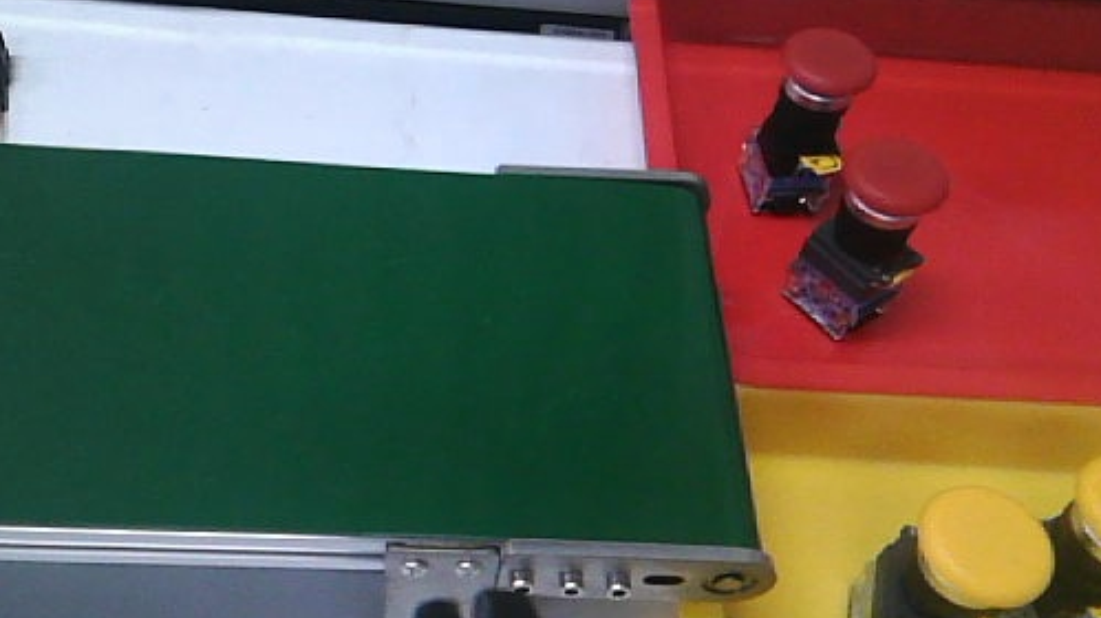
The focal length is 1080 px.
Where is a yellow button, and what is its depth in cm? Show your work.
Position in the image: (985, 548)
Edges: (921, 547), (1051, 547)
Span in pixels = 1051 - 921 = 130 px
True span ≈ 3.6 cm
Depth = focal length × true span / span in pixels = 1080 × 3.6 / 130 = 29.9 cm
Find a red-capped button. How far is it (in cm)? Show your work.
Position in the image: (826, 58)
Edges: (786, 62), (874, 62)
Span in pixels = 874 - 786 = 88 px
True span ≈ 3.4 cm
Depth = focal length × true span / span in pixels = 1080 × 3.4 / 88 = 41.7 cm
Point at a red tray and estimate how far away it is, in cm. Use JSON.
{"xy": [1042, 96], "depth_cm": 54.7}
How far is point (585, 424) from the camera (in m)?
0.335
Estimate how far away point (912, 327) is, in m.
0.453
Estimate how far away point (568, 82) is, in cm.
53.4
